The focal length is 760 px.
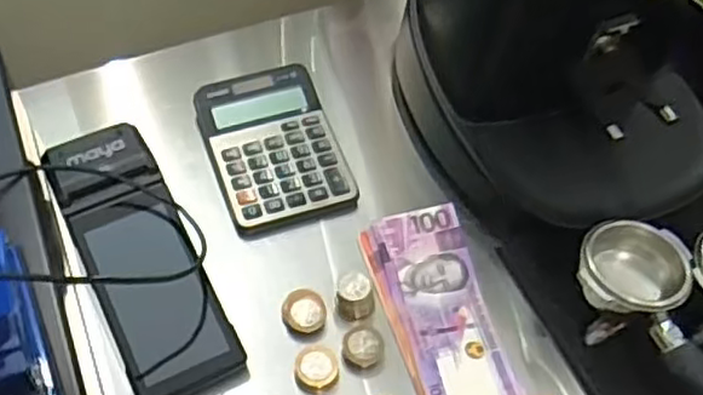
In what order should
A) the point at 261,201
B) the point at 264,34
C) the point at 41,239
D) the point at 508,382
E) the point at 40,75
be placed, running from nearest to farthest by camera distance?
the point at 41,239
the point at 508,382
the point at 261,201
the point at 40,75
the point at 264,34

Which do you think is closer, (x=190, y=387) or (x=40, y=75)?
(x=190, y=387)

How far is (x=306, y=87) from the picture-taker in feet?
2.19

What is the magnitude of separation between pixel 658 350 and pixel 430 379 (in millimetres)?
151

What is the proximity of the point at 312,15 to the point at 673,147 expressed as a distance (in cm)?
55.0

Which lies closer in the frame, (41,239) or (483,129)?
(41,239)

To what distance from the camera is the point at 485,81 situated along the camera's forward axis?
1.946ft

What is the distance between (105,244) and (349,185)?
199 millimetres

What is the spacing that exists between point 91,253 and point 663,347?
400 mm

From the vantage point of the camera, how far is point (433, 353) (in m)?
0.55

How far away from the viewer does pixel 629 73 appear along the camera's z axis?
607 millimetres

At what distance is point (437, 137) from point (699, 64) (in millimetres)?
284

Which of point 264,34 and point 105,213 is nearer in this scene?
point 105,213

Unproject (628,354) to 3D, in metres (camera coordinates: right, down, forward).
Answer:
(0.201, 0.115, 0.575)

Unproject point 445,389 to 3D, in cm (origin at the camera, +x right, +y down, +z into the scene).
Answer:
(6.5, 13.3, 53.3)

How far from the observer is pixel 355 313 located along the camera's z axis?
570mm

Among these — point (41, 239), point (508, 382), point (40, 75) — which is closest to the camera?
point (41, 239)

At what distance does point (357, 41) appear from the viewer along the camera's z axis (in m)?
1.03

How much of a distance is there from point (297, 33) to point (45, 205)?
0.55 metres

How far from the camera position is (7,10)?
69.5cm

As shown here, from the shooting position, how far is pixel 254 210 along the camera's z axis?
0.60m

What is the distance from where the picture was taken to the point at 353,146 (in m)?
1.04

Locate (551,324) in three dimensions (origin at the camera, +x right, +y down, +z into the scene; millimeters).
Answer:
(146, 94, 575)
